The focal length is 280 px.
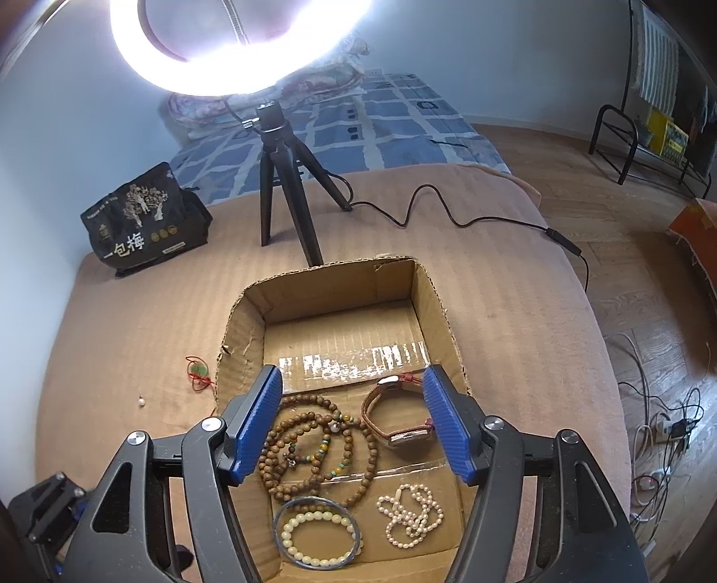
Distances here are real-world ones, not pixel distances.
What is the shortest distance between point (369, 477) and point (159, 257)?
0.45 metres

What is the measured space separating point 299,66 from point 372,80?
3.616ft

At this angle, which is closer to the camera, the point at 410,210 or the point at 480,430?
the point at 480,430

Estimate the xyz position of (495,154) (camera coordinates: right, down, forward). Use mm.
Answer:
(288, -289, 450)

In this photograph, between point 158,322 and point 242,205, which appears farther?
point 242,205

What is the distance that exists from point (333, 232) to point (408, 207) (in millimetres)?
109

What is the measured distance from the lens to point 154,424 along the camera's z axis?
0.23m

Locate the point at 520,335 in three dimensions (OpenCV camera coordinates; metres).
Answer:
(0.169, 0.038, 0.239)

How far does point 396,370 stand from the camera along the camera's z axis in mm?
234

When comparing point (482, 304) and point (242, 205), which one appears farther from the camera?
point (242, 205)

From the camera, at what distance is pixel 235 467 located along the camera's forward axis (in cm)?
6.2

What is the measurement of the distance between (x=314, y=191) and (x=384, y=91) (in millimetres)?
732

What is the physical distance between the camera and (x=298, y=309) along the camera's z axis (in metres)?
0.27

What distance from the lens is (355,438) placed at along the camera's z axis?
20.7 centimetres

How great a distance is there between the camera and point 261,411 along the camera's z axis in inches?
3.54

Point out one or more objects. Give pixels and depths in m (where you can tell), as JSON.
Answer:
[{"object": "black printed bag", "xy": [143, 220], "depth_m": 0.337}, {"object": "open cardboard box", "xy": [251, 314], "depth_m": 0.253}, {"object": "loose white pearl", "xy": [141, 402], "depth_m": 0.247}, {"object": "black tripod", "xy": [287, 189], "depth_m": 0.258}, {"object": "blue bangle", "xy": [318, 533]}, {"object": "pearl necklace", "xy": [412, 520]}]

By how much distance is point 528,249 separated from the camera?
301 millimetres

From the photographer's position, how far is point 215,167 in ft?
1.95
